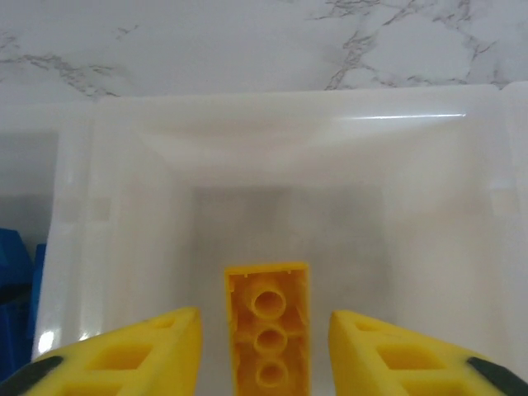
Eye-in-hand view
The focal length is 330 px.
> How big a vertical shift, in the gripper's frame, aims the gripper at the yellow brick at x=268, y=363? (in cm) Number only. Positive means down.
2.0
